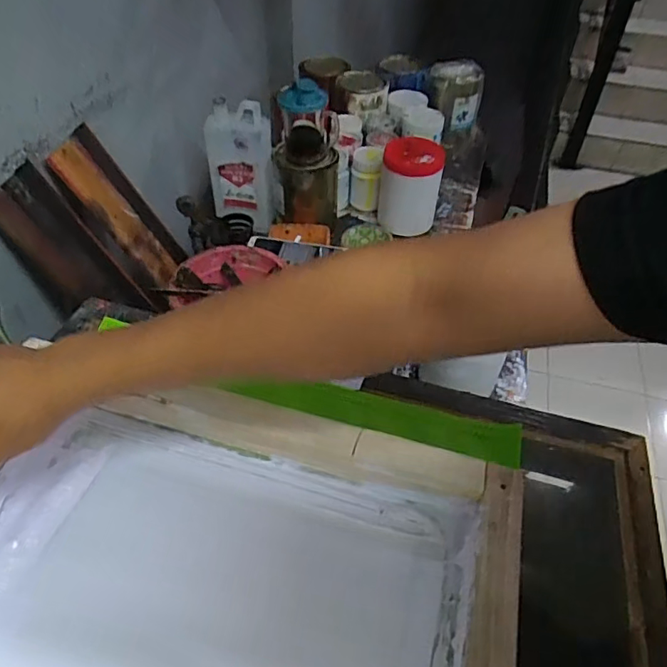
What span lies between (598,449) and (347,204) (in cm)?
65.9

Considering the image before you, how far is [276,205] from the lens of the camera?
89.0 centimetres

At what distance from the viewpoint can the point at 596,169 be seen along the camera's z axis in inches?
90.01

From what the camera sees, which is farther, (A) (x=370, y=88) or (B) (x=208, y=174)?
(A) (x=370, y=88)

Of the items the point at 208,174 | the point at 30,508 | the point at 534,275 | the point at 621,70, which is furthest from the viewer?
the point at 621,70

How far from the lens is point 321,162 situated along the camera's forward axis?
2.783 feet

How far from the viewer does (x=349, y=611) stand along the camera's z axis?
1.300 feet

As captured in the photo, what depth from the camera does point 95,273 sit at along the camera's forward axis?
0.64 meters

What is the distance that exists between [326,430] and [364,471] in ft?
0.15

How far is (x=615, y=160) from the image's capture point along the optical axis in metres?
2.23

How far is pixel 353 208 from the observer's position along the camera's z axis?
39.72 inches

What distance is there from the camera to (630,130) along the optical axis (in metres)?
2.22

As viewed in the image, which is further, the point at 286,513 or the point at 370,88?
the point at 370,88

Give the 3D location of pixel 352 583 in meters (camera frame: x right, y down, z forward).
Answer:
(0.014, 0.191, 0.409)

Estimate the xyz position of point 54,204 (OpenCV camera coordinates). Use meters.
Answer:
(-0.327, -0.152, 0.629)

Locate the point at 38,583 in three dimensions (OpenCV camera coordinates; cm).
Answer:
(-21.5, 18.2, 39.1)

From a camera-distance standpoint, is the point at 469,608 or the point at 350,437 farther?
the point at 350,437

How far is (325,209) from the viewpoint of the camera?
0.91 m

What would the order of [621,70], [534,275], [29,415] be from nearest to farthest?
1. [534,275]
2. [29,415]
3. [621,70]

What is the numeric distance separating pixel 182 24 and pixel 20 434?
2.927 ft

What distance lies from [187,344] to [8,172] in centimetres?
42.0

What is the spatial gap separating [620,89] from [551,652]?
233.2cm

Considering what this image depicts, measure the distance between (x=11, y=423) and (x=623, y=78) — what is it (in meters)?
2.56
